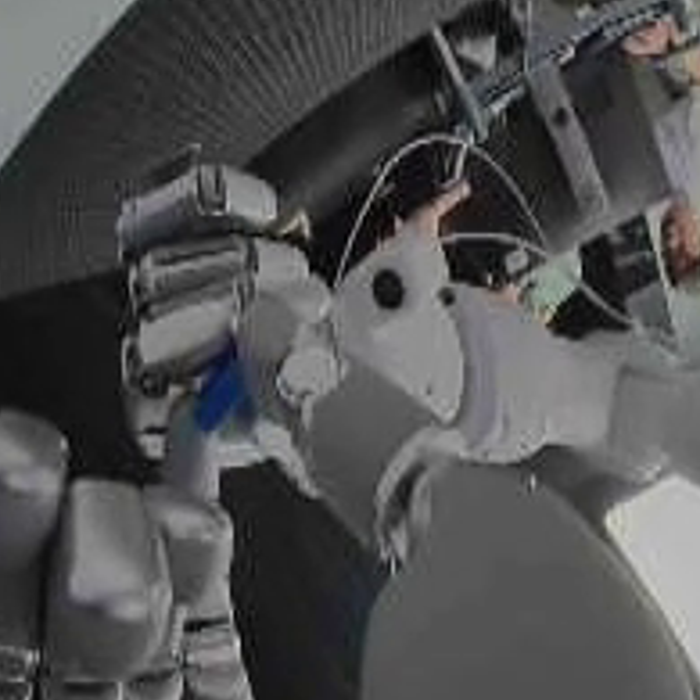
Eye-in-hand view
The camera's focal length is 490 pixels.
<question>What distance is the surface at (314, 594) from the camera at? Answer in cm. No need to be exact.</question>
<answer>197 cm</answer>
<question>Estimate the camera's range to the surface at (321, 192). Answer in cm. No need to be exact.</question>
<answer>153 cm</answer>
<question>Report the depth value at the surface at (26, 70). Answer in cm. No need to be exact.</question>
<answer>21 cm</answer>
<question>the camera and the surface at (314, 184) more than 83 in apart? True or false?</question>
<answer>false</answer>
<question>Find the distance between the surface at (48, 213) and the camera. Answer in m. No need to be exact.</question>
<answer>0.36 m</answer>
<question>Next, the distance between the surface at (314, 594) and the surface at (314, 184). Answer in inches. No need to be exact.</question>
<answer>53 in</answer>
